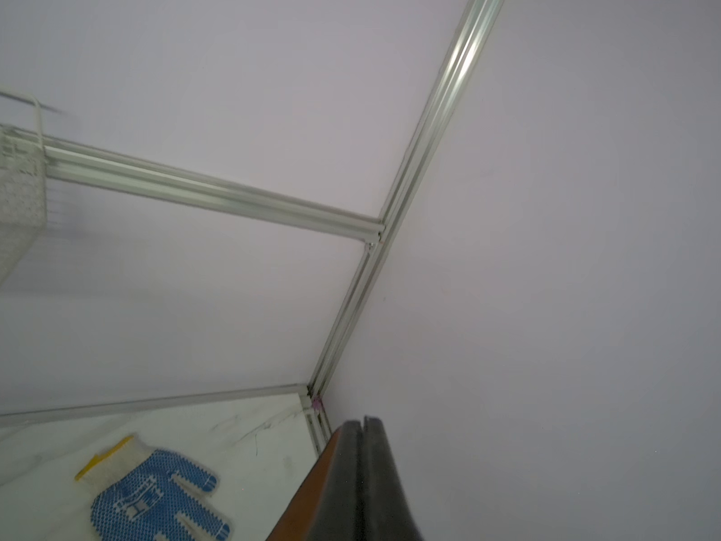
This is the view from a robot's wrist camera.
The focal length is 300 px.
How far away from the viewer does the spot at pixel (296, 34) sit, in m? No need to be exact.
0.35 m
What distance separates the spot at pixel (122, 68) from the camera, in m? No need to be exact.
0.31 m
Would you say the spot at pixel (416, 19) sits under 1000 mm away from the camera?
yes
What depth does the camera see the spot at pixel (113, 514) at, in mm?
398 mm
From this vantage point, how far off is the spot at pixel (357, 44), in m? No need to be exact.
0.39 m
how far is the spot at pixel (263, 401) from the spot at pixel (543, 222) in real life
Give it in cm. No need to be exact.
58 cm
